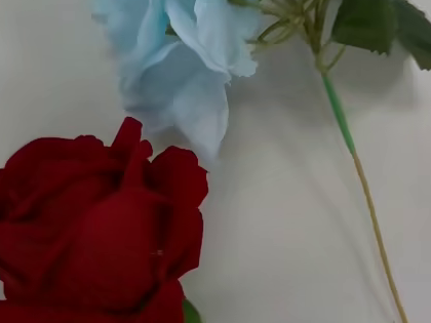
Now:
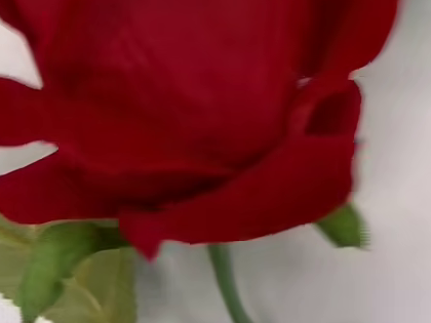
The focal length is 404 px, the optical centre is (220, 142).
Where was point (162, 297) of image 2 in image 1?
out of view
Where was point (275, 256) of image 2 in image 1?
out of view
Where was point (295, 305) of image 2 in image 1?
out of view
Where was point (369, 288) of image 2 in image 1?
out of view
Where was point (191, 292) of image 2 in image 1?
out of view
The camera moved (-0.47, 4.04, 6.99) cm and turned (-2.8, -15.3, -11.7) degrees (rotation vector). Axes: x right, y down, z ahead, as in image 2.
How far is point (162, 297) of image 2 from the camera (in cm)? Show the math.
In image 1: out of view, so can't triangulate
Depth by eye ≈ 12.5 cm
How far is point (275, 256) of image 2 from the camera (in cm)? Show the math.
In image 1: out of view, so can't triangulate
Depth by eye ≈ 12.8 cm
